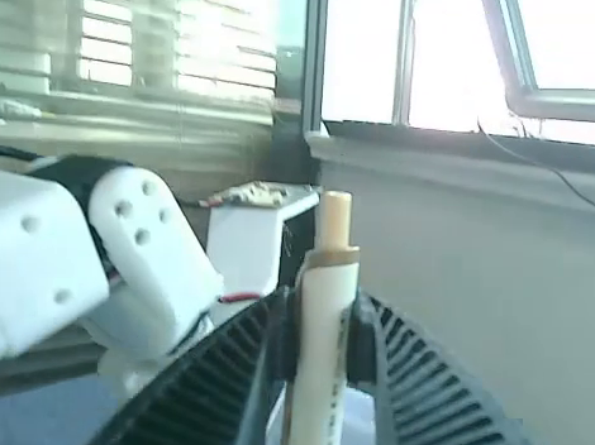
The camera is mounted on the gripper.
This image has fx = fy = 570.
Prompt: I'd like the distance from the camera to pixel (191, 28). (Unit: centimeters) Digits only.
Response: 74

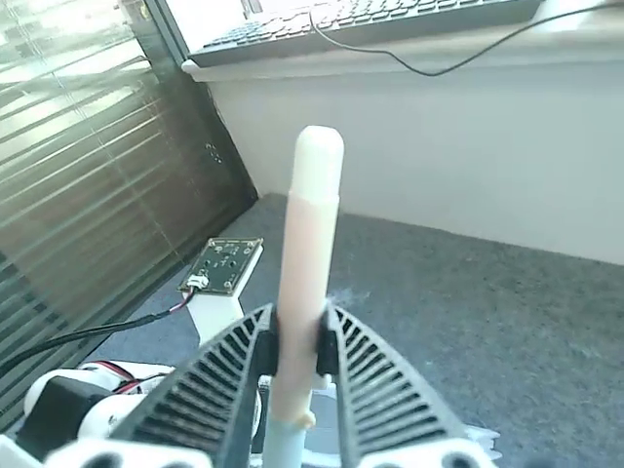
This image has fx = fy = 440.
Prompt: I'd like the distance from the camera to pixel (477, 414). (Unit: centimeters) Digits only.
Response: 41

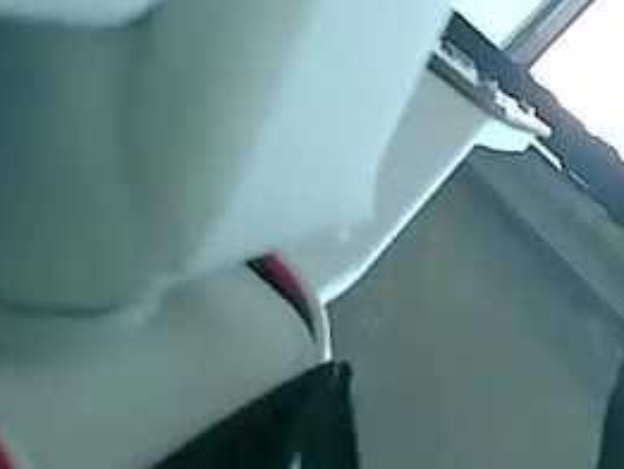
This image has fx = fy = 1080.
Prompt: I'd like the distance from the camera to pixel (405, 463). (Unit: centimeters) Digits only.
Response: 58

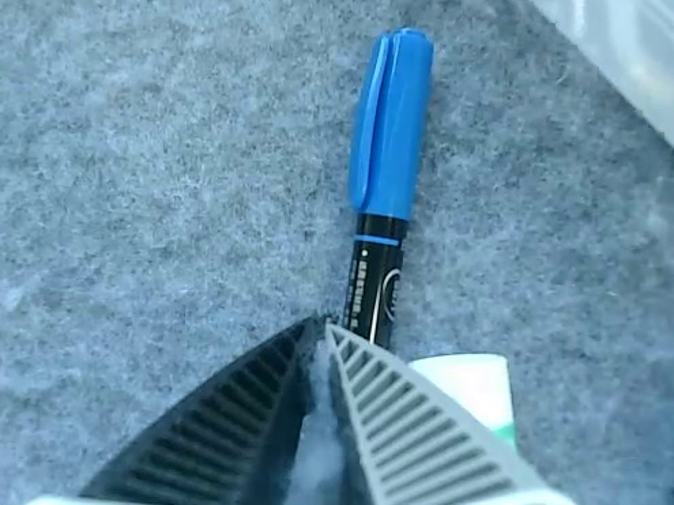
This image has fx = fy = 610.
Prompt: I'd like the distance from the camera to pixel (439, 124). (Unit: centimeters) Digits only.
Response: 14

